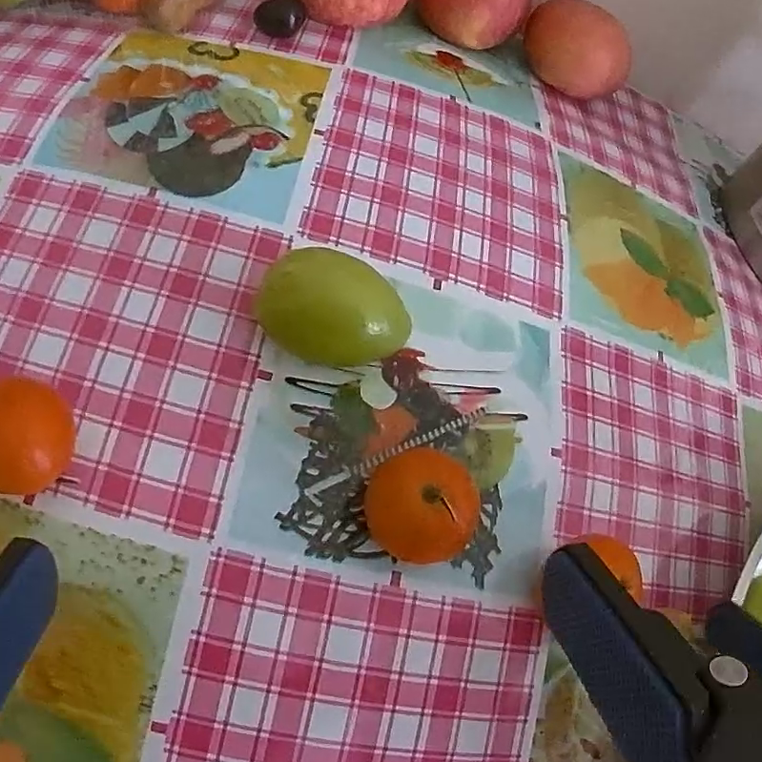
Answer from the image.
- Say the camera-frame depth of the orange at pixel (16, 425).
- The orange at pixel (16, 425) appears at a camera distance of 6.0 inches.
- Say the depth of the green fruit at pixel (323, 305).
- The green fruit at pixel (323, 305) appears at a camera distance of 7.3 inches.
